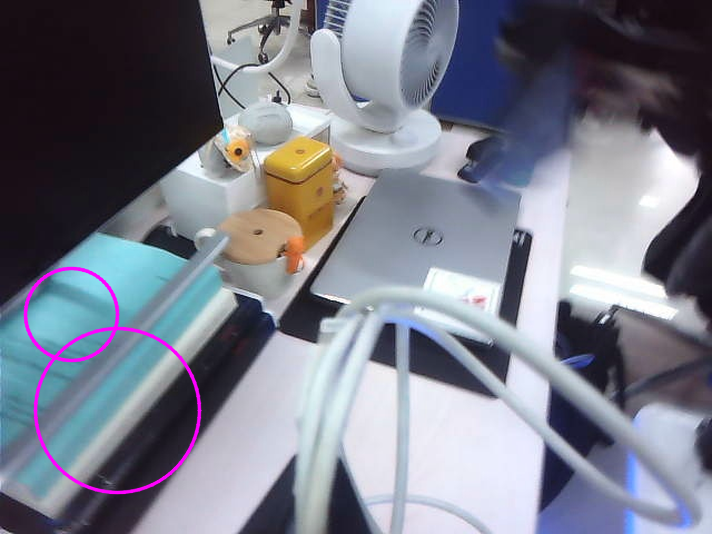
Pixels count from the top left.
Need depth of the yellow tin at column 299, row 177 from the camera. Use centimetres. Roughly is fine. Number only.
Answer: 64
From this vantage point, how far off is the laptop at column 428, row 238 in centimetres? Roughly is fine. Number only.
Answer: 71
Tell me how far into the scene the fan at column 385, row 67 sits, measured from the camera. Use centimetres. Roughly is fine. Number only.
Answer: 73
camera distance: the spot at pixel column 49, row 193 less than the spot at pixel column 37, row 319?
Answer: Yep.
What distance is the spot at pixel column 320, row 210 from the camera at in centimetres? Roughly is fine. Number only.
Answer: 71
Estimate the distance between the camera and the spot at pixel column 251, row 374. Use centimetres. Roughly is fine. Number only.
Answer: 56
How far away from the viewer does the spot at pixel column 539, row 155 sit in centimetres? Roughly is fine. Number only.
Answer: 20
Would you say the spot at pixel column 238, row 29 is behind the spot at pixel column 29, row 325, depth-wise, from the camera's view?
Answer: Yep.
